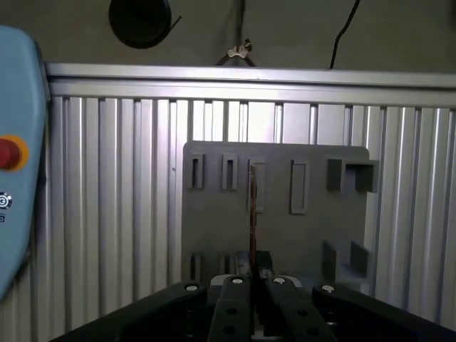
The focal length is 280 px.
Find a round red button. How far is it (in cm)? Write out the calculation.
Position in the image: (10, 152)
Edge pixels: (10, 140), (10, 168)
Size in pixels = 168 - 140 = 28 px
True size: about 2.7 cm
Distance = focal length * true size / size in pixels = 280 * 2.7 / 28 = 27.0 cm
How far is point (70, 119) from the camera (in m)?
0.312
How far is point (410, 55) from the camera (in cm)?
108.7
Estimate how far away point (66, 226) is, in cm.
32.1
